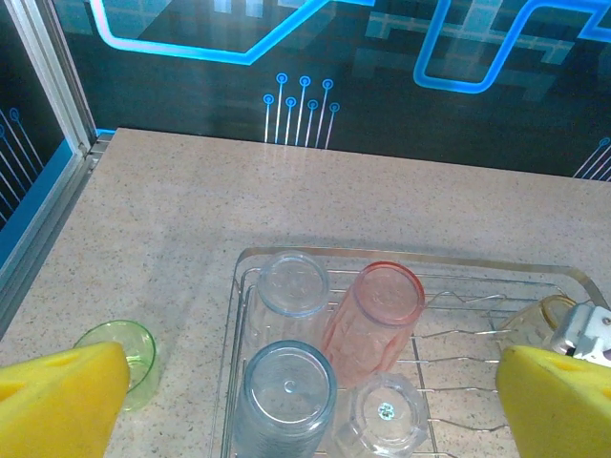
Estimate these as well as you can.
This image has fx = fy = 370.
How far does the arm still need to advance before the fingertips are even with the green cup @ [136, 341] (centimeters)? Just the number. 20.3
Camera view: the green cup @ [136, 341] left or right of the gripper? left
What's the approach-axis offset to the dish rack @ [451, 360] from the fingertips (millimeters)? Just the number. 265
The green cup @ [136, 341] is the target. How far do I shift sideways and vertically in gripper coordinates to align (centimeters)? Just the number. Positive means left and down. (17.1, 19.2)
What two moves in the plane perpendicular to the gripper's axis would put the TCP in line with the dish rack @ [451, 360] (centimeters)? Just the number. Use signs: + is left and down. (-17.2, 27.6)
